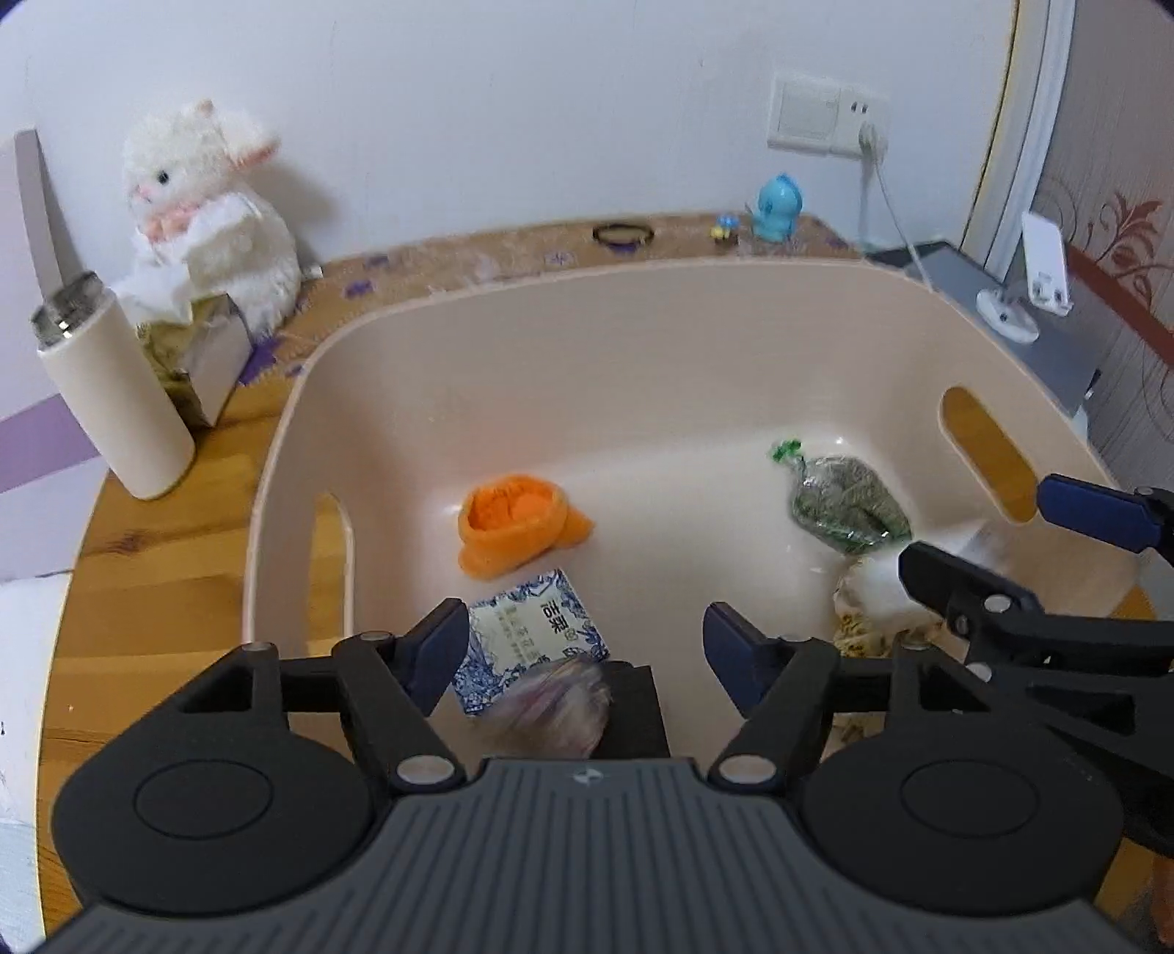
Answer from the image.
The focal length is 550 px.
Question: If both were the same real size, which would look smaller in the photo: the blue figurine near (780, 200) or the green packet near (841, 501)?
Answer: the blue figurine

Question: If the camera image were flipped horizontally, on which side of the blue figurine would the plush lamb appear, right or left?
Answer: right

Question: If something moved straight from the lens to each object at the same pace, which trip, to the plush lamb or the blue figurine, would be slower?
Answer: the blue figurine

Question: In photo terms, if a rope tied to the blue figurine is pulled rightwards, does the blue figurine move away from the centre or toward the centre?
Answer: away from the centre

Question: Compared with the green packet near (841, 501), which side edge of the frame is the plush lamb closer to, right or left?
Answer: left

